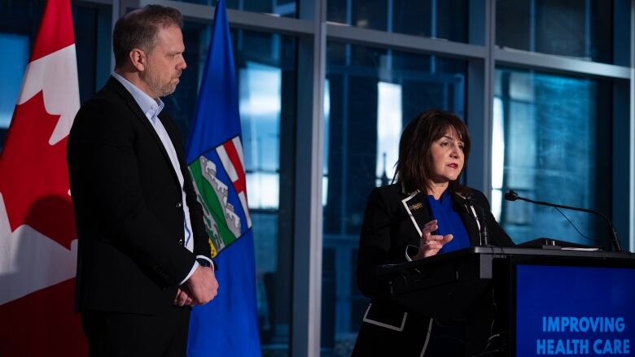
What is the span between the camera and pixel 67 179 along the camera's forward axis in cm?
686

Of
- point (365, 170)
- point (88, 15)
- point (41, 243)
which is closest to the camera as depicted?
point (41, 243)

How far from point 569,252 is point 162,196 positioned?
3.52ft

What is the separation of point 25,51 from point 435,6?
3419mm

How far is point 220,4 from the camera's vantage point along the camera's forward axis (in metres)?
8.10

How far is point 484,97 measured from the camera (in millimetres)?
11131

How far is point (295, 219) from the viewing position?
33.2ft

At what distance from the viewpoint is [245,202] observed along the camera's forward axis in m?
8.02

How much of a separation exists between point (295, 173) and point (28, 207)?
3.62 m

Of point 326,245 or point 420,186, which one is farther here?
point 326,245

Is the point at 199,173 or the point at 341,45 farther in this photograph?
the point at 341,45

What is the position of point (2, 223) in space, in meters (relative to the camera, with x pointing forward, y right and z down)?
(6.60, -1.22, 0.17)

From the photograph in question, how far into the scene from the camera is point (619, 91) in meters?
12.4

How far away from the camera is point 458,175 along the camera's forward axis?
5770 mm

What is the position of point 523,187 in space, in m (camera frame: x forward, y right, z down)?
(11.68, 1.41, 0.06)

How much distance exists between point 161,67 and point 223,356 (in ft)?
10.1

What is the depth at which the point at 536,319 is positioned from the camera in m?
4.04

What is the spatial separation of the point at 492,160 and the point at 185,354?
23.0 ft

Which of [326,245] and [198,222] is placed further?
[326,245]

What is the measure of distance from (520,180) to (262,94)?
2.33 meters

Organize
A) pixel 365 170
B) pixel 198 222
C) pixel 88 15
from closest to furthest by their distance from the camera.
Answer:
pixel 198 222 → pixel 88 15 → pixel 365 170

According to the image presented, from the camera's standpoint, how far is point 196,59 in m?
9.72

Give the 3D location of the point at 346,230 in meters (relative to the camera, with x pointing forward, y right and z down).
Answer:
(10.55, 0.18, 0.32)
